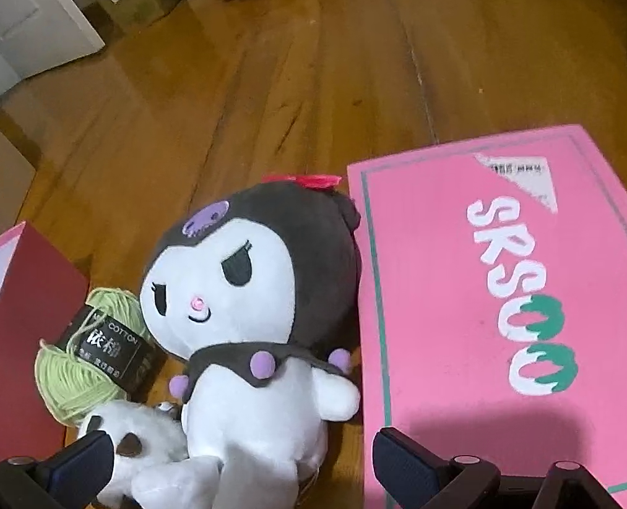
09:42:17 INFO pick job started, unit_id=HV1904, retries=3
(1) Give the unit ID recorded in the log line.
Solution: HV1904
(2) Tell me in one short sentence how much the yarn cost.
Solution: I can't tell the yarn's price from the photo.
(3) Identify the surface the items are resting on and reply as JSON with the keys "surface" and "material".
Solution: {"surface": "floor", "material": "wood"}
(4) Tell which is farther away: pixel (x=448, y=23) or the black-and-white plush doll seen at (x=260, y=347).
Solution: My answer is pixel (x=448, y=23).
(5) Guess how far the pink box lid seen at (x=527, y=303) is from the lens.
Solution: Maybe 24.0 cm.
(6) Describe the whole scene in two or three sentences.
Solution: A black-and-white plush character with purple pom-poms lies on a shiny wooden floor beside a large pink box with white and green lettering. To its left are a skein of light green yarn with a black label, a small fluffy white plush and part of a reddish-pink box. Dark gripper fingers reach in from the bottom of the view.
